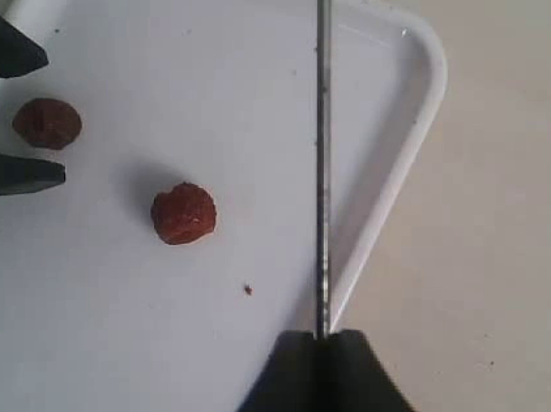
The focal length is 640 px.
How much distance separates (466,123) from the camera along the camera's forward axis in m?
0.257

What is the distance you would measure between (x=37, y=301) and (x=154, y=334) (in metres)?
0.053

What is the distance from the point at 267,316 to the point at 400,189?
7.4cm

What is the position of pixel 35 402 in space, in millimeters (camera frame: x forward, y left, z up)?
(269, 96, -79)

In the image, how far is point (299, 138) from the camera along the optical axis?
0.268m

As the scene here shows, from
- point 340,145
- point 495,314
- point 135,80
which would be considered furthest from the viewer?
point 135,80

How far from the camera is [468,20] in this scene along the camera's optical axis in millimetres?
266

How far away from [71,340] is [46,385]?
0.065 feet

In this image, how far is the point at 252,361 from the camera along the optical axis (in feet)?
0.836

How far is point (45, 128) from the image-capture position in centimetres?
27.3

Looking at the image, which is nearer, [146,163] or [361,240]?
[361,240]

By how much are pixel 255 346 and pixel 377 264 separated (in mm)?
58

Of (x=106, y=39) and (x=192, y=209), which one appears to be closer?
(x=192, y=209)

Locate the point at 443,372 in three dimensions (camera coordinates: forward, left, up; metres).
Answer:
(0.241, -0.063, -0.063)

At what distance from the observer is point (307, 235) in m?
0.260

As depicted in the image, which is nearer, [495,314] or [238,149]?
[495,314]

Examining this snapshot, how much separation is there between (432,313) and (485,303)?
2.0 cm

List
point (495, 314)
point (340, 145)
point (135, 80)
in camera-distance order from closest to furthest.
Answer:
1. point (495, 314)
2. point (340, 145)
3. point (135, 80)

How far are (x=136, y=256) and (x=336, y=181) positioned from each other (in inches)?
3.48

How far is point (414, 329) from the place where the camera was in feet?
0.807

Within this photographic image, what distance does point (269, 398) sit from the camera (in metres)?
0.091

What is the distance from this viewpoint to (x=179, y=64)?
28.6 cm

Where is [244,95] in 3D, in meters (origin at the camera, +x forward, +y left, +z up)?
(0.277, 0.013, 0.047)
